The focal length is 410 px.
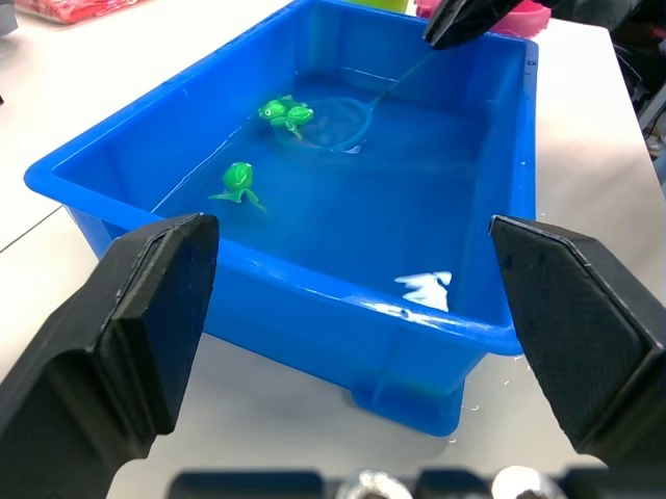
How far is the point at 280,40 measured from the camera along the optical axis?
12.54 inches

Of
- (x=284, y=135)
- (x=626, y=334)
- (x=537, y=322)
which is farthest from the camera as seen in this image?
(x=284, y=135)

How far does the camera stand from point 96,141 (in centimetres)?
17.9

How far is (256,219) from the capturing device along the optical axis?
0.243 m

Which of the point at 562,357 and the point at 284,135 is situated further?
the point at 284,135

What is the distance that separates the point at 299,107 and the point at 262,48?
5.0 cm

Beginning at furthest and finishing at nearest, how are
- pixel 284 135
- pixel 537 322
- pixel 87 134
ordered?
1. pixel 284 135
2. pixel 87 134
3. pixel 537 322

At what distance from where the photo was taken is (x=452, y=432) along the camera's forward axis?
0.182 metres

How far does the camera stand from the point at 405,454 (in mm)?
174

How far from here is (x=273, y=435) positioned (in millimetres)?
174

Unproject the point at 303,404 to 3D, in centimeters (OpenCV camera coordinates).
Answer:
(-1.2, 7.1, 18.5)

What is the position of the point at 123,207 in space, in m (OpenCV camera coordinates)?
(-0.074, -0.015, 0.145)

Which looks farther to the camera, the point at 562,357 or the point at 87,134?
the point at 87,134

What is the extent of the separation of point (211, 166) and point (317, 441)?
0.182 metres

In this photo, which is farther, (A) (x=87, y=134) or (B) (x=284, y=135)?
(B) (x=284, y=135)

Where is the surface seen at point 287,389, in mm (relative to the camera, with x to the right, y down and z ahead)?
(-20, 65, 190)

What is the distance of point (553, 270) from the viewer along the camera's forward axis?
0.240 feet

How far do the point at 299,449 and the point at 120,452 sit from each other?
12.1 cm

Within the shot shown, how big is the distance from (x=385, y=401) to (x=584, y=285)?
13.7 centimetres

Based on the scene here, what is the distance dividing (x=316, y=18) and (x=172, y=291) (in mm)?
356

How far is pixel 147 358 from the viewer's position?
0.060 meters

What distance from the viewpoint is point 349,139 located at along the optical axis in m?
0.316
